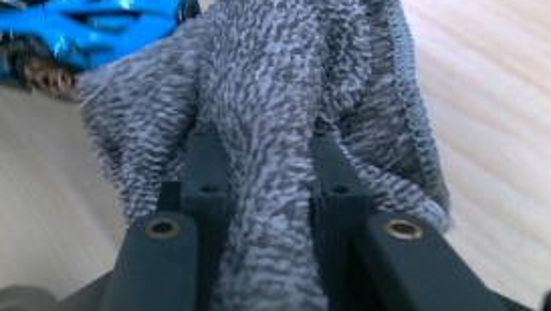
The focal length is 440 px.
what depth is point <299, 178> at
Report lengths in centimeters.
Approximately 8.3cm.
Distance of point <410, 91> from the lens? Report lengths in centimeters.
Approximately 12.4cm.
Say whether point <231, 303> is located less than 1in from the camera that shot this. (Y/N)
N.
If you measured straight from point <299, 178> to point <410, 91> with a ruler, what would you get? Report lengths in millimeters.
Approximately 56mm.
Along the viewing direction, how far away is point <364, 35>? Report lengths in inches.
Approximately 5.0in.
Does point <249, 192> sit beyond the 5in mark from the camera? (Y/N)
N.
